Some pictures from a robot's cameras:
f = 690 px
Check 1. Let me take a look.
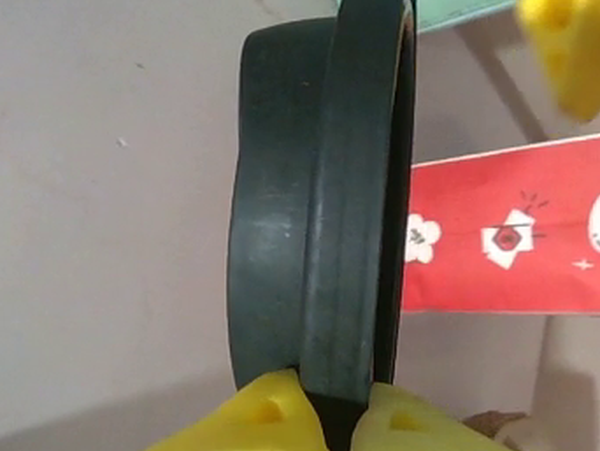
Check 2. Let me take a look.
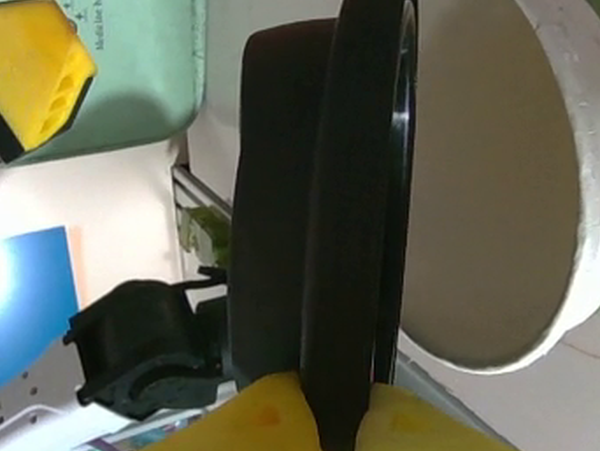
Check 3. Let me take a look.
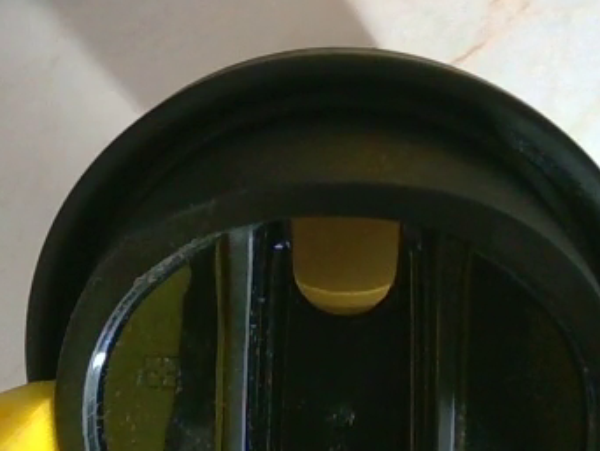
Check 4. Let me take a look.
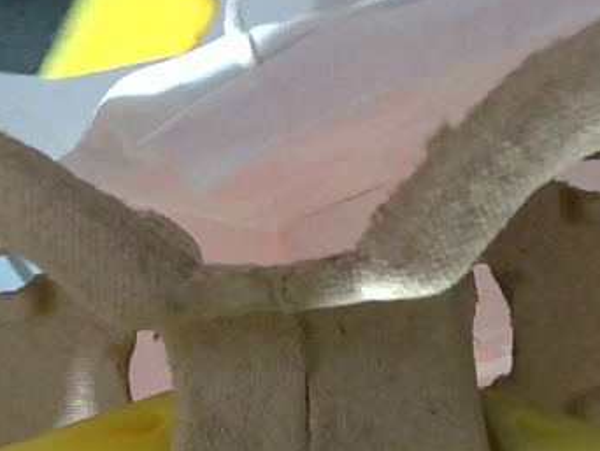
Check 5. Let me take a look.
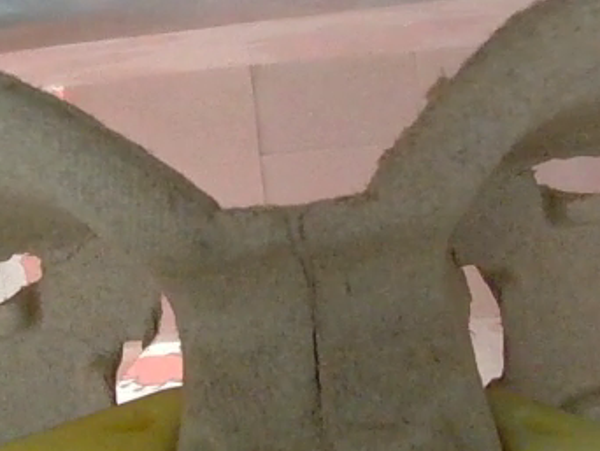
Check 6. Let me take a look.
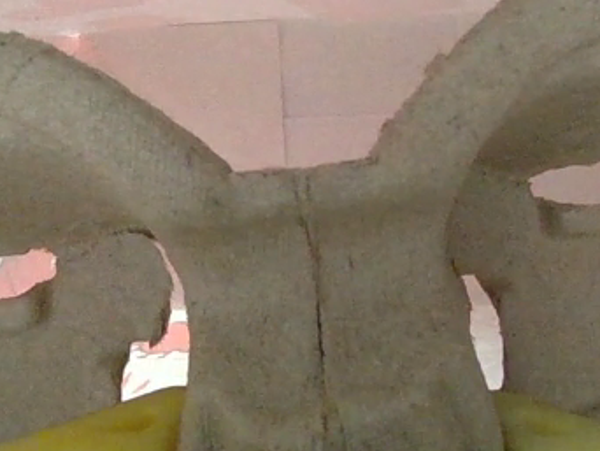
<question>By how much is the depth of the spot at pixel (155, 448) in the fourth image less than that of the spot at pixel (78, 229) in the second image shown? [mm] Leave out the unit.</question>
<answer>694</answer>
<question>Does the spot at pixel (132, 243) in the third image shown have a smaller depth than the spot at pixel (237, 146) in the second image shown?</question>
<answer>yes</answer>
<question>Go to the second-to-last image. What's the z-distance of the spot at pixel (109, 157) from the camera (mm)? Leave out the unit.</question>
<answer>69</answer>
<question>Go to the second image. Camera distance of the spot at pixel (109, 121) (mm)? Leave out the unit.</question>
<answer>597</answer>
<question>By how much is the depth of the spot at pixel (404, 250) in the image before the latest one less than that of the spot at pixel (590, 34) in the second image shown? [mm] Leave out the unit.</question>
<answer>37</answer>
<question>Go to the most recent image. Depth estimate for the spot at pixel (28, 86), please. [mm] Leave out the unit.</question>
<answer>68</answer>
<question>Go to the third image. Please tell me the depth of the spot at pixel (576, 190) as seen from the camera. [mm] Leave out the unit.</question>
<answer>88</answer>
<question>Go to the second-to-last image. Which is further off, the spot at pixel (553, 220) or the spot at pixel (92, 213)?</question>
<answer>spot at pixel (553, 220)</answer>
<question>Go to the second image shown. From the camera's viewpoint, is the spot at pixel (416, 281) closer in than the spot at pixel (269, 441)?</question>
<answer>no</answer>
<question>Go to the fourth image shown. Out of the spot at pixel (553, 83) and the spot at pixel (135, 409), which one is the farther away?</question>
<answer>spot at pixel (135, 409)</answer>
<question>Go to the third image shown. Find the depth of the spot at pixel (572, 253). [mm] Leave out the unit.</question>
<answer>77</answer>
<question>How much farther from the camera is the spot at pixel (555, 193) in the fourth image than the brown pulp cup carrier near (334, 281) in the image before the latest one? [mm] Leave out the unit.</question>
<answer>21</answer>
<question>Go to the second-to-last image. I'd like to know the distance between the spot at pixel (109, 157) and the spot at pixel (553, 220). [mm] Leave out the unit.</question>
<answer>59</answer>
